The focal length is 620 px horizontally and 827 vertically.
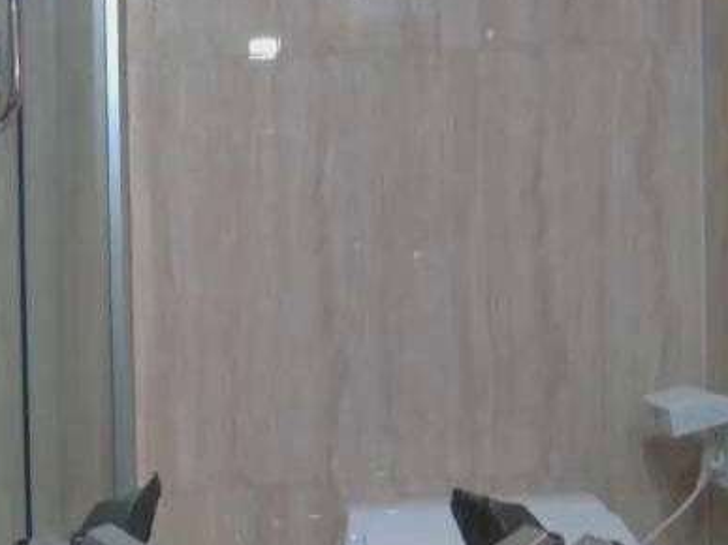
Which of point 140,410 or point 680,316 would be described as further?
point 680,316

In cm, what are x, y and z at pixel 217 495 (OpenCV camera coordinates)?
(-27.1, 30.5, 107.5)

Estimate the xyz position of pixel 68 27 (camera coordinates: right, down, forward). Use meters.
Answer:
(-0.470, -0.292, 0.927)

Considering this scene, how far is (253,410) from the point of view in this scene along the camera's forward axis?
109.3 cm

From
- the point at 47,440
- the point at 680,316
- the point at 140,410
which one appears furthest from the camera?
the point at 680,316

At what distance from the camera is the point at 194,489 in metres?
1.071

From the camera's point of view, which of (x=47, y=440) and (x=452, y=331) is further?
(x=452, y=331)

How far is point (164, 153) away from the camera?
1091mm

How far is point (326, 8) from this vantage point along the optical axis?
1128 mm

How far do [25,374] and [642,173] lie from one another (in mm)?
1068

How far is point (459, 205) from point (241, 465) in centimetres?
53.3

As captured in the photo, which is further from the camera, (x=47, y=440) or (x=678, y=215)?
(x=678, y=215)

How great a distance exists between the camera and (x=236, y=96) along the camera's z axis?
110.7cm

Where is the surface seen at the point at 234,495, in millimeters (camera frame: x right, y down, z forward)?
(-240, 305, 1078)

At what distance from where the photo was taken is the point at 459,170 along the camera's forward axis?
115.4cm

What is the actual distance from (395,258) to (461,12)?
35.5cm

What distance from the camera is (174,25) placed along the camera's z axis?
43.16 inches

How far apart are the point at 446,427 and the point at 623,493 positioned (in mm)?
336

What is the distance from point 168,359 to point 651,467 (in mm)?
897

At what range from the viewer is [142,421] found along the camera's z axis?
3.510 feet

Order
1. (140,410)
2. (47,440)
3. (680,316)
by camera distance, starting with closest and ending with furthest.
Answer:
(47,440)
(140,410)
(680,316)

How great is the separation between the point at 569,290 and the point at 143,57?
2.762ft

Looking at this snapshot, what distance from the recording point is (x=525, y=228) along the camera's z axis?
116.9cm
